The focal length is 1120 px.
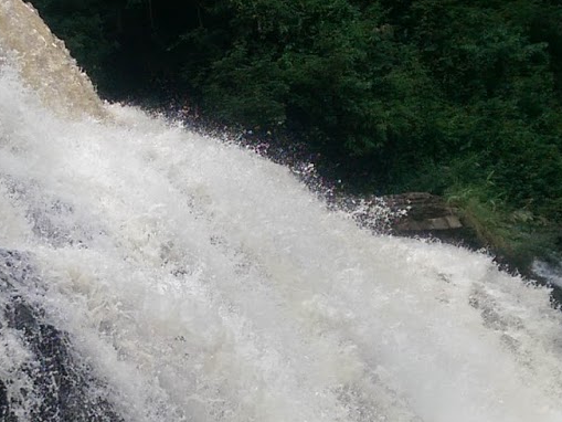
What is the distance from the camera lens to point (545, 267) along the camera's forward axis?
12.0m

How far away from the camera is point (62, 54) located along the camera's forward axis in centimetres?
1211

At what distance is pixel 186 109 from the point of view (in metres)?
14.7

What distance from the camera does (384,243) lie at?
37.5 ft

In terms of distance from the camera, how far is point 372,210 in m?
12.1

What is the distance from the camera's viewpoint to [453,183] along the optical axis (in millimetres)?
13617

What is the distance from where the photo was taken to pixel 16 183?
9005 mm

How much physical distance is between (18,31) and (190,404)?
590 cm

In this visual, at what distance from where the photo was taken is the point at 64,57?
39.7 ft

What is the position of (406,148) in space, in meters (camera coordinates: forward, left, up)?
(14.38, -1.47, 0.74)

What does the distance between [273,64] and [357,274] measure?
4.58m

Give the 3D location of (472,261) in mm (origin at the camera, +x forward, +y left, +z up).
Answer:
(11621, -1815, -510)

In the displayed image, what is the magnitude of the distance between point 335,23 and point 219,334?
8374mm

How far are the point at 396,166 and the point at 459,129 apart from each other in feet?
3.46

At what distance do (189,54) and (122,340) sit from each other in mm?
8888

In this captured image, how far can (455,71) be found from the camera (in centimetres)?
1604

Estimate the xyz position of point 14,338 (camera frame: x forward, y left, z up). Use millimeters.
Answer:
(6473, 1562, -751)
